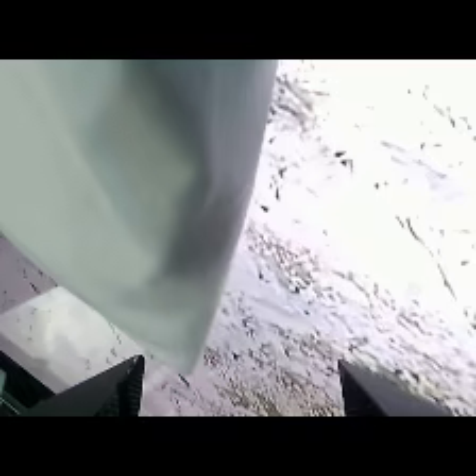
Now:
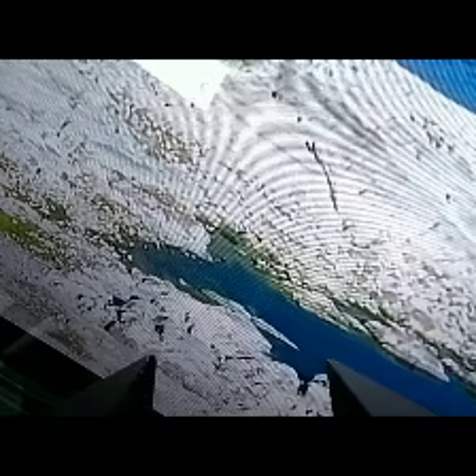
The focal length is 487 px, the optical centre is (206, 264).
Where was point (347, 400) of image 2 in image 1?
on the gripper
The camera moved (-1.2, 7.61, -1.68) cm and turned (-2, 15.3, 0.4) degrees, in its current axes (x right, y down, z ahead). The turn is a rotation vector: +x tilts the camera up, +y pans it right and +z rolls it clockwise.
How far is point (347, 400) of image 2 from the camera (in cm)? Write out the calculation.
In image 1: it moves with the camera, so can't triangulate
Estimated depth: about 16.6 cm
